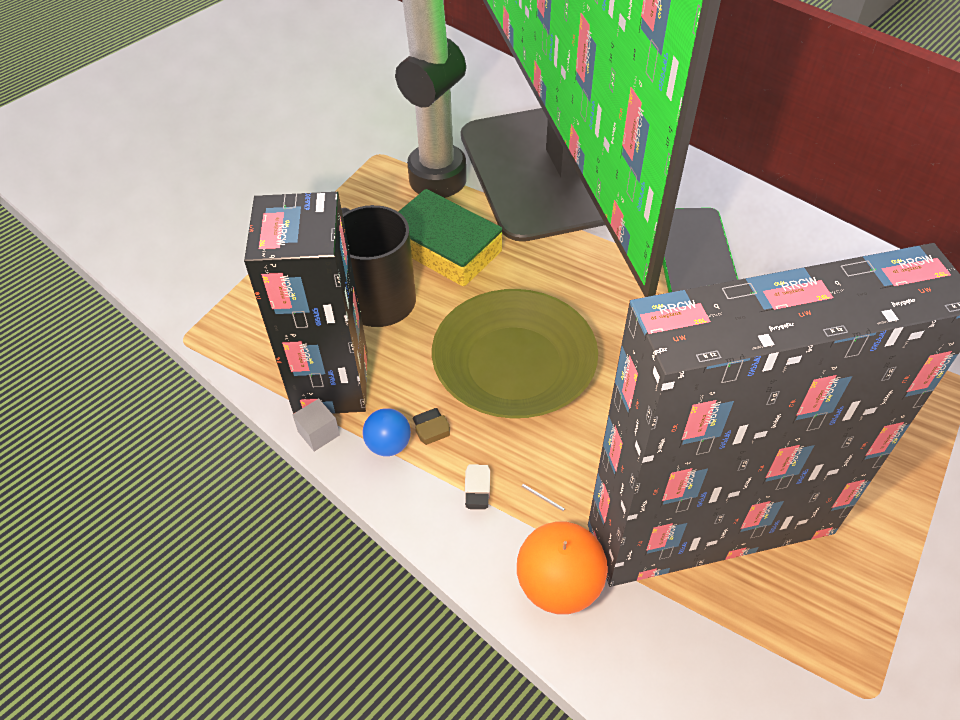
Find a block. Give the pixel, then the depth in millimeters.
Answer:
(316, 424), 756 millimeters

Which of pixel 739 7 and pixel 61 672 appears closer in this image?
pixel 739 7

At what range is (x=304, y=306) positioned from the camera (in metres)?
0.679

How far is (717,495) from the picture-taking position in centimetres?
60.1

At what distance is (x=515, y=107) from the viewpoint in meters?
1.092

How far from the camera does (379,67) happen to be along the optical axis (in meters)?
1.152

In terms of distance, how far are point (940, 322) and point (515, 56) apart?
2.219ft

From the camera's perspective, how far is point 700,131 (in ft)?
3.873

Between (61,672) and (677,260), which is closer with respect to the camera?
(677,260)

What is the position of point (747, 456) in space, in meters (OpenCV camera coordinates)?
(0.178, 0.064, 0.565)

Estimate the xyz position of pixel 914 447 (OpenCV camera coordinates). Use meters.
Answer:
(0.393, 0.079, 0.767)

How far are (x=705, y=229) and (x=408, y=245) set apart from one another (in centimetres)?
34.1

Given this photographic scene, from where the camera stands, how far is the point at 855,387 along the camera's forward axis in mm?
526

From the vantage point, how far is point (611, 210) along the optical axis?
82.1 centimetres

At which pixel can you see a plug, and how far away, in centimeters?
(431, 426), 77.4 centimeters

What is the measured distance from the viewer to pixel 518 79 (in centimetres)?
113.1

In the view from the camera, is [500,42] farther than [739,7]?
Yes

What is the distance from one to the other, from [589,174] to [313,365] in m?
0.342

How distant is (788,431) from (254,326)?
53.9 cm
